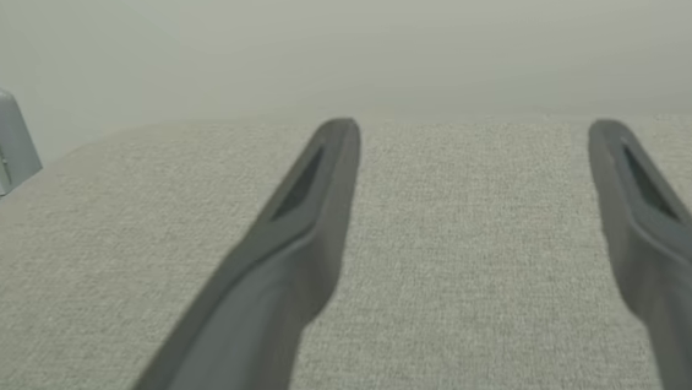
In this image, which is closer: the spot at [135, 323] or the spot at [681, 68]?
The spot at [135, 323]

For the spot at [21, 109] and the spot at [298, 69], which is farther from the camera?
The spot at [21, 109]

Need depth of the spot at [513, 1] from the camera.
Around 64.8 cm

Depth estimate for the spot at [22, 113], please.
Around 92.9 cm

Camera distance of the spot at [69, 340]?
Around 31.2 cm

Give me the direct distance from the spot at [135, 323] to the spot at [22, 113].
Around 73.0 cm

